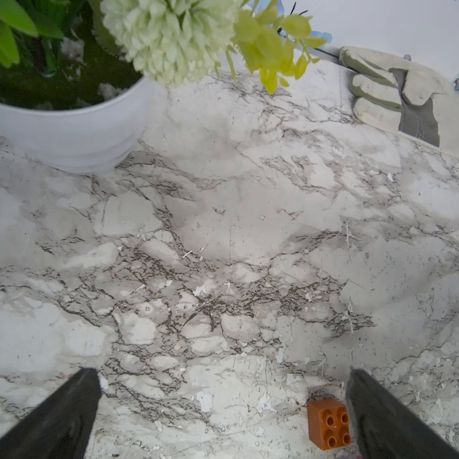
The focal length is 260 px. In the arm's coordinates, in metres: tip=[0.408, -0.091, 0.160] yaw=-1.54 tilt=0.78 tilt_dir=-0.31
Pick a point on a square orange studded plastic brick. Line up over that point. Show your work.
Square orange studded plastic brick: pixel (326, 412)
Going straight down, the gripper lands at: (168, 336)
Offset right in the image ≈ 0.148 m
Offset up in the image ≈ -0.066 m
Image right, in the arm's axes = (cos(yaw), sin(yaw)) = (cos(-1.54), sin(-1.54)) = (0.031, -1.000)
Image up, in the arm's axes = (-sin(yaw), cos(yaw)) = (1.000, 0.031)
Move = offset right · image right + offset up · image up = 0.148 · (0.031, -1.000) + (-0.066) · (1.000, 0.031) = (-0.061, -0.150) m
New position = tip + move = (0.408, -0.091) + (-0.061, -0.150) = (0.347, -0.241) m
Distance to move = √((-0.061)² + (-0.150)²) = 0.162 m
Lined up already (within 0.02 m)? 0.162 ≥ 0.02, so no
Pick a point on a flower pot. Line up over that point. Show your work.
Flower pot: pixel (81, 140)
Going straight down, the gripper lands at: (168, 336)
Offset right in the image ≈ -0.069 m
Offset up in the image ≈ 0.114 m
Image right, in the arm's axes = (cos(yaw), sin(yaw)) = (cos(-1.54), sin(-1.54)) = (0.031, -1.000)
Image up, in the arm's axes = (-sin(yaw), cos(yaw)) = (1.000, 0.031)
Move = offset right · image right + offset up · image up = -0.069 · (0.031, -1.000) + 0.114 · (1.000, 0.031) = (0.112, 0.073) m
New position = tip + move = (0.408, -0.091) + (0.112, 0.073) = (0.520, -0.018) m
Distance to move = √(0.112² + 0.073²) = 0.134 m
Lined up already (within 0.02 m)? 0.134 ≥ 0.02, so no
